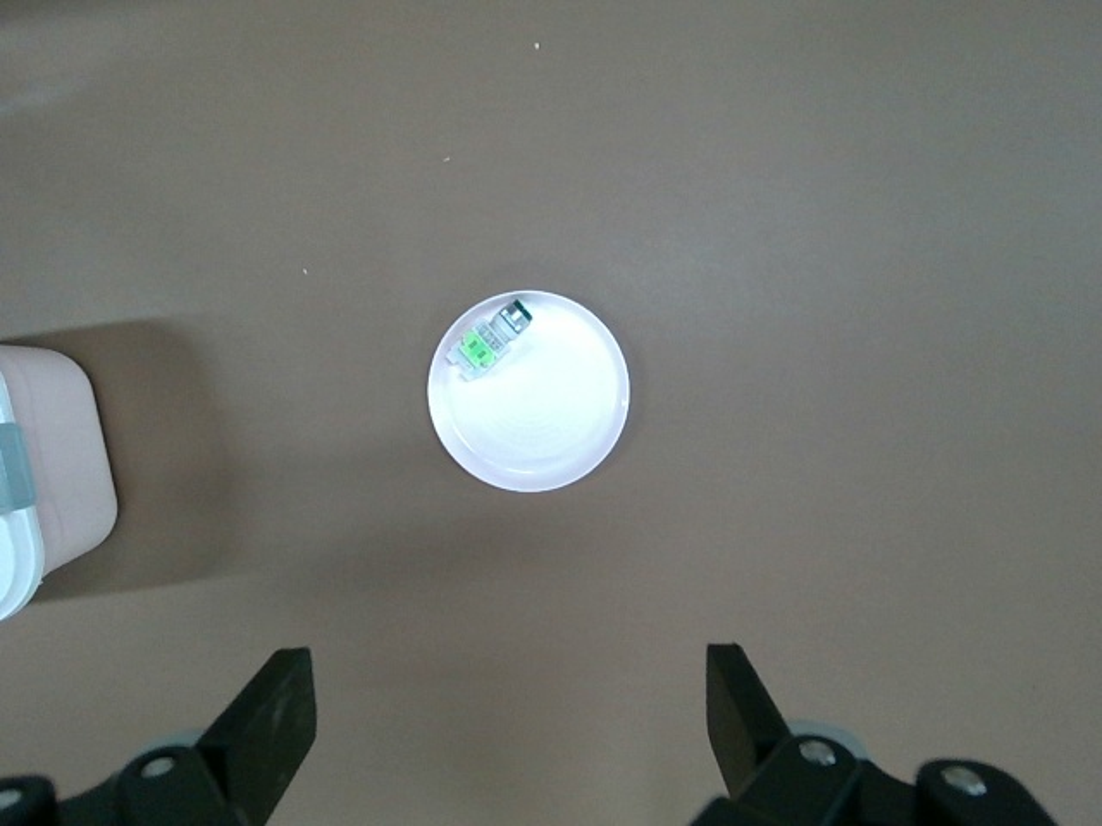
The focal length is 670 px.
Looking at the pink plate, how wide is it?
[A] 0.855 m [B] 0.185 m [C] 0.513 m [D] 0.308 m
B
